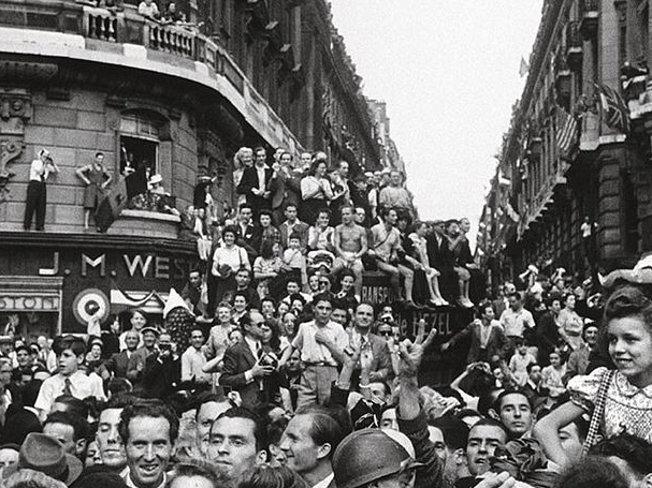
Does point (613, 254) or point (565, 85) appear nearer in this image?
point (613, 254)

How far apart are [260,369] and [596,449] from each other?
23.7 feet

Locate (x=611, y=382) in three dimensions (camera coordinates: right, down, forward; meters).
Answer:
(1.47, 0.71, 6.58)

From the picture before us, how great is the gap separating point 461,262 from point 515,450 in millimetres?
14046

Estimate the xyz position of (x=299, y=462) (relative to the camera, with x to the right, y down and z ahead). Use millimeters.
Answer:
(-151, 1231, 7152)

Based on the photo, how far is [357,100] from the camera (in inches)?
2862

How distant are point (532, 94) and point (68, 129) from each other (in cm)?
5372

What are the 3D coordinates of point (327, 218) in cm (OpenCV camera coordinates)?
(2, -42, 2075)

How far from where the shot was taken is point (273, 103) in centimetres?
4033

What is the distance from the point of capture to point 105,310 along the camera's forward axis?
2347 centimetres

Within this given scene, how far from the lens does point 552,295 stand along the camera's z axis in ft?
69.3

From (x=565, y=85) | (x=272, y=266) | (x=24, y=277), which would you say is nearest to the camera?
(x=272, y=266)

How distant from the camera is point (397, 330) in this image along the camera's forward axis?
16.8 meters

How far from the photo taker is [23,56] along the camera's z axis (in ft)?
78.0

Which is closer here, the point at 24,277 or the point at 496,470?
the point at 496,470

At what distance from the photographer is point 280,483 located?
216 inches

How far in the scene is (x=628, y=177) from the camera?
118 ft

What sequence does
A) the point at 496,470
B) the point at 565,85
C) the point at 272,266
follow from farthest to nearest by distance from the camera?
the point at 565,85, the point at 272,266, the point at 496,470

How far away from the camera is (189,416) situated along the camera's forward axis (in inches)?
357

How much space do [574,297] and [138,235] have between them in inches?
361

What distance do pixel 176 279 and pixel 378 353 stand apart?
1244 cm

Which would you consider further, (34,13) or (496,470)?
(34,13)

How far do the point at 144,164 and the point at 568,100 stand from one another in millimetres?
27033
